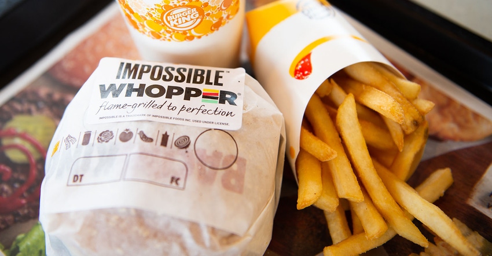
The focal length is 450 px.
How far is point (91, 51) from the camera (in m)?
0.346
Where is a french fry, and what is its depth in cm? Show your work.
Position in the image: (371, 173)
Edge pixels: (338, 107), (423, 246)
Size in pixels = sqrt((423 - 338)**2 + (246 - 107)**2) = 163 px
Actual size ~ 8.5 cm
Depth = focal length * actual size / size in pixels = 450 * 8.5 / 163 = 23.5 cm
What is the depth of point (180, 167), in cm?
21.8
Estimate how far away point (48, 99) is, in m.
0.322
